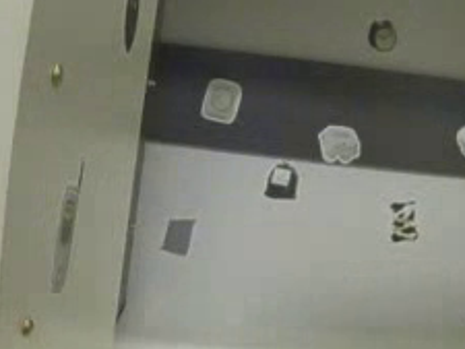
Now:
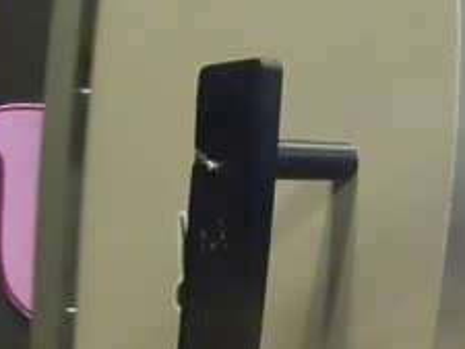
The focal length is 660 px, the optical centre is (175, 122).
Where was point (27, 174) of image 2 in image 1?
hidden
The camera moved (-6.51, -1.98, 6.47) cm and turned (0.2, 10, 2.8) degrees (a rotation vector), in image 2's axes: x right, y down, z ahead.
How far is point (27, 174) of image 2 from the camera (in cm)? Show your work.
Same point in image 1: hidden, so can't triangulate
Estimated depth ≈ 66.7 cm
